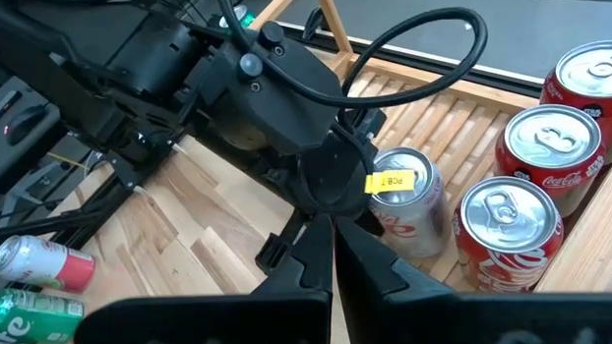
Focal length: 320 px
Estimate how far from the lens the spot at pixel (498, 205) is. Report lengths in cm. 21.4 cm
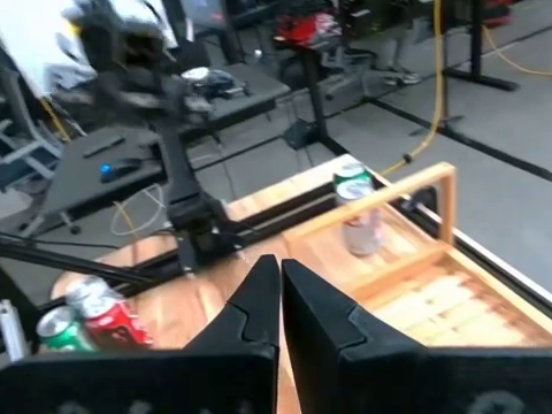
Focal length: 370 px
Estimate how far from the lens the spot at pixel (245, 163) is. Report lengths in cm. 290.8 cm
